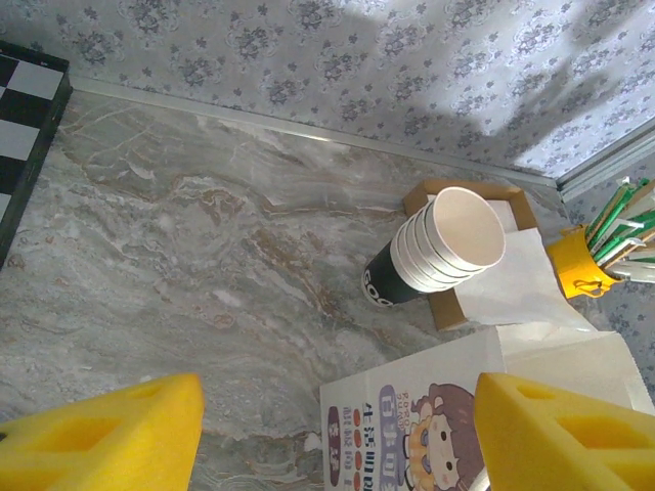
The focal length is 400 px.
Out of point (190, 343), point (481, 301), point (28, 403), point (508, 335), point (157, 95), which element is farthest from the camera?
point (481, 301)

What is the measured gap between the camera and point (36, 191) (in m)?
0.410

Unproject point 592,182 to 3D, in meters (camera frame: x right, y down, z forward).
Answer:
(0.548, -0.134, 0.840)

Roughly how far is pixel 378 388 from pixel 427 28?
43.3 centimetres

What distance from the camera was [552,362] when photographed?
1.000 ft

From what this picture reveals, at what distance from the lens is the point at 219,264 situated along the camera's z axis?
1.508 ft

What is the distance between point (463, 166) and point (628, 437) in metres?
0.734

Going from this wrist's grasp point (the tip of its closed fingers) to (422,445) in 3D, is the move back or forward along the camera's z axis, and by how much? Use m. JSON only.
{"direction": "forward", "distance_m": 0.169}

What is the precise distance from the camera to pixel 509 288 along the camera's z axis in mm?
593

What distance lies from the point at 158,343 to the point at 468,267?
12.33 inches

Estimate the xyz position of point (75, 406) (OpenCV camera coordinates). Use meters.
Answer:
(-0.047, 0.029, 0.073)

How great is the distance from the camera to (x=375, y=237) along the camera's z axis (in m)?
0.571

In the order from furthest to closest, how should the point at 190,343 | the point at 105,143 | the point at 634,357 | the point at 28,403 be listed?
1. the point at 634,357
2. the point at 105,143
3. the point at 190,343
4. the point at 28,403

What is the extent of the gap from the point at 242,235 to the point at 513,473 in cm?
44.0

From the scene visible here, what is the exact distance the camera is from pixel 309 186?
22.07 inches

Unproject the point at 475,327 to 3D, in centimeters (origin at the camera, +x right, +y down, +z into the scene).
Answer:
(20.2, 11.5, 56.6)

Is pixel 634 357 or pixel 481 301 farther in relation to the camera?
pixel 634 357

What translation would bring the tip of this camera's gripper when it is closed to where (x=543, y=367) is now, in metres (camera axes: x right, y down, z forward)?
(0.165, 0.060, 0.220)

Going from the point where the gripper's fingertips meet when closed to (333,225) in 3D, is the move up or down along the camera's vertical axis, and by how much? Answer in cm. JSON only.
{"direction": "up", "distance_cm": 6.3}

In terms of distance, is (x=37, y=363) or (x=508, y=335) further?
(x=37, y=363)

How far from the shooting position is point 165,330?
40.7 cm

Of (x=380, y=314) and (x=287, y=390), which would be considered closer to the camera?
(x=287, y=390)

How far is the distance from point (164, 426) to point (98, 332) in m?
0.365

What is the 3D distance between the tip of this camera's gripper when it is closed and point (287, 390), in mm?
364

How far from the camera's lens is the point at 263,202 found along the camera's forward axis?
0.519 m

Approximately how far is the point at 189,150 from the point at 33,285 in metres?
0.229

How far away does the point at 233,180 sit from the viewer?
514mm
